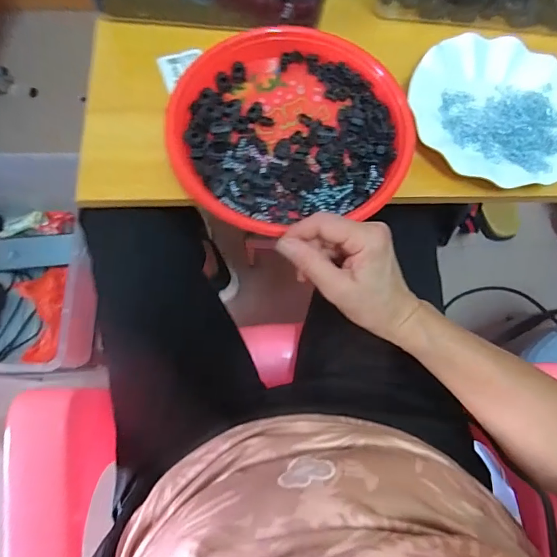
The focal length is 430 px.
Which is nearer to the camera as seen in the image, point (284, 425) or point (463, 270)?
point (284, 425)

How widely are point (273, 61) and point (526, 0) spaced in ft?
1.033

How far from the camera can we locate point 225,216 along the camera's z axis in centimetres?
39.2

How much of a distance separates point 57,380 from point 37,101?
72.8 cm

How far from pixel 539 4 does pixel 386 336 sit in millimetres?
484

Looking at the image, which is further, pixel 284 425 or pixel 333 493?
pixel 284 425

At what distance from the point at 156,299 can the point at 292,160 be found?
215 millimetres

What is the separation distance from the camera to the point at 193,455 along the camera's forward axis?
0.359 m

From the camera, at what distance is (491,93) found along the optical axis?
0.481 metres

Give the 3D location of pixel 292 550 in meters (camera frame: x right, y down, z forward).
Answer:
(0.008, 0.158, 0.248)

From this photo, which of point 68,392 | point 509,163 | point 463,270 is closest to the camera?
point 68,392

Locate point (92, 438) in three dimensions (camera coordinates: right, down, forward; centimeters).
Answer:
(-17.1, 14.7, 39.4)

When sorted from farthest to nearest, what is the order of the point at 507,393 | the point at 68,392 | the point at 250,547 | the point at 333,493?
the point at 68,392, the point at 507,393, the point at 333,493, the point at 250,547

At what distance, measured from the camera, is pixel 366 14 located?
556 millimetres

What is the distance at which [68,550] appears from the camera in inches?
13.59

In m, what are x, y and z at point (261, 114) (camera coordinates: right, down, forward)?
(-0.018, -0.172, 0.453)

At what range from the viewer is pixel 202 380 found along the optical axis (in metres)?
0.508

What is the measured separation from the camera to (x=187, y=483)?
0.340m

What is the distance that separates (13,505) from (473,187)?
1.680ft

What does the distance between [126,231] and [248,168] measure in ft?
0.499

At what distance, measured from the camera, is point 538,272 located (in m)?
0.943

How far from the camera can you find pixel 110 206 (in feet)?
1.473

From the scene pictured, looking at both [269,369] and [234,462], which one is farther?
[269,369]
